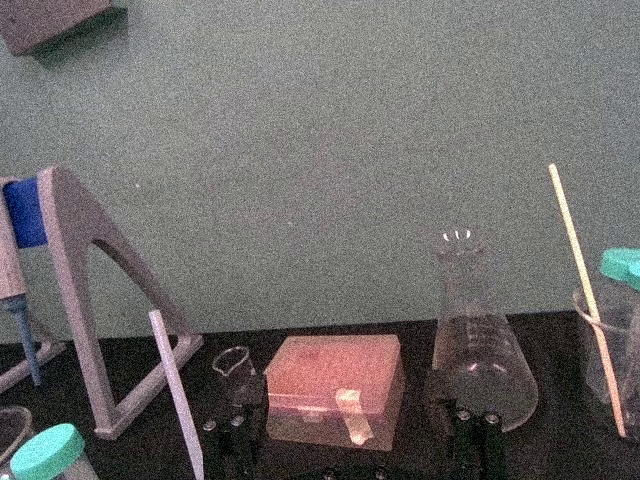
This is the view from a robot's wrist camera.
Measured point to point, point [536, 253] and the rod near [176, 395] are 59.9 centimeters apart.
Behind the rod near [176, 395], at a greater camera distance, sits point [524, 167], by 33.5 centimeters.
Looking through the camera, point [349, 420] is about 30.5 centimeters away.
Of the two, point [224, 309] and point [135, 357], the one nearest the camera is point [135, 357].
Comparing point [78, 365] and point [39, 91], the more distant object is point [39, 91].
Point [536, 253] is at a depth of 64.7 centimeters.
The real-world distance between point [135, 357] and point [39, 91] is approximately 62.4 centimeters.
